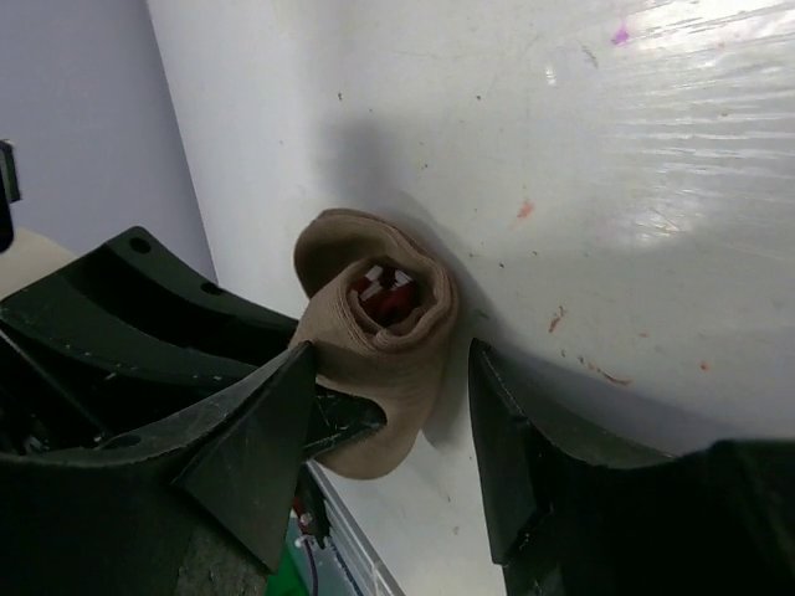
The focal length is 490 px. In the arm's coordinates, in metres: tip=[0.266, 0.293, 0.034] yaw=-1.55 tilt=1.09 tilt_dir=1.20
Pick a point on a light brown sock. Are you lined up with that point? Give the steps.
Light brown sock: at (393, 366)
Where the gripper would land if lowered vertically: (445, 337)
Gap right in the picture ≈ 0.006 m (as if seen from straight overhead; perspective puts the point's pixel left of the landing spot)
Gap up in the picture ≈ 0.000 m
Picture right, in the arm's axes = (cos(yaw), sin(yaw)) = (cos(-1.55), sin(-1.55)) = (0.021, -1.000)
Picture up, in the arm's axes = (-sin(yaw), cos(yaw)) = (1.000, 0.021)
Move = gap right × picture right + gap up × picture up = 0.006 × (0.021, -1.000) + 0.000 × (1.000, 0.021) = (0.000, -0.006) m
Target = tip + move = (0.266, 0.293) + (0.000, -0.006) = (0.266, 0.287) m
Length of the move = √(0.000² + (-0.006)²) = 0.006 m
Lined up (within 0.02 m)? 0.006 < 0.02, so yes
